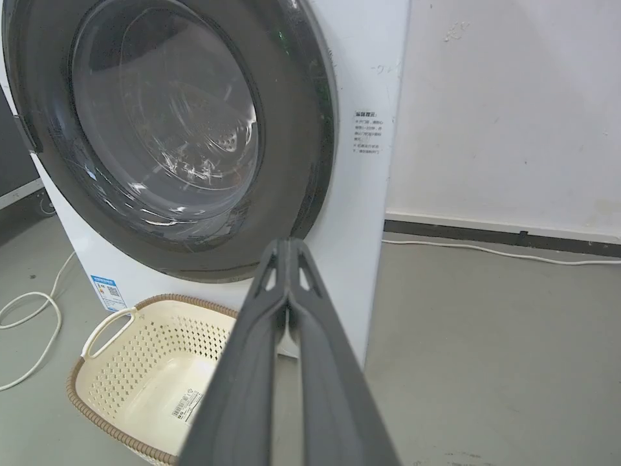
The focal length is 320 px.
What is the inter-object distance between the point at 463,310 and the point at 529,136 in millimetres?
453

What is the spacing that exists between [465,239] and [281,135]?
0.806m

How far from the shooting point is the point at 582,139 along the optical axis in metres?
0.779

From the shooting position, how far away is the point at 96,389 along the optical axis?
0.488 metres

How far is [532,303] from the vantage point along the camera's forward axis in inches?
30.81

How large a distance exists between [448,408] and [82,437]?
0.651 metres

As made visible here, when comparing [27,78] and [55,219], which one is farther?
[55,219]

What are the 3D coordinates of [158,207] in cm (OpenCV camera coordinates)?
(-25.6, -4.3, 50.7)

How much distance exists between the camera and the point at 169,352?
0.632 metres

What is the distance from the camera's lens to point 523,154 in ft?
2.710

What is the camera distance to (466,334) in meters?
0.712

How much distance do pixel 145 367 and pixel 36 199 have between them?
1005mm

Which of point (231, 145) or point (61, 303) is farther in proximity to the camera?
point (61, 303)

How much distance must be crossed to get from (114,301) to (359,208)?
2.007ft

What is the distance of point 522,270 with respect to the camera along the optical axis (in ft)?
2.880

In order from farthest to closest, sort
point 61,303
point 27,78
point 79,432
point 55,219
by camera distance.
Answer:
point 55,219 → point 61,303 → point 79,432 → point 27,78

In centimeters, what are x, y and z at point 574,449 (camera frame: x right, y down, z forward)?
(42.3, 34.7, 51.8)

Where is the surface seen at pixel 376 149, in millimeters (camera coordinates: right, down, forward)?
(73, -94, 364)

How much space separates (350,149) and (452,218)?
0.697 m

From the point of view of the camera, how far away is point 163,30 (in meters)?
0.368

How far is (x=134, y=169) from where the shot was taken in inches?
19.94

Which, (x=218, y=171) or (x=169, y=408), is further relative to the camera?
(x=169, y=408)

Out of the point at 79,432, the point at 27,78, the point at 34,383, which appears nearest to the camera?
the point at 27,78
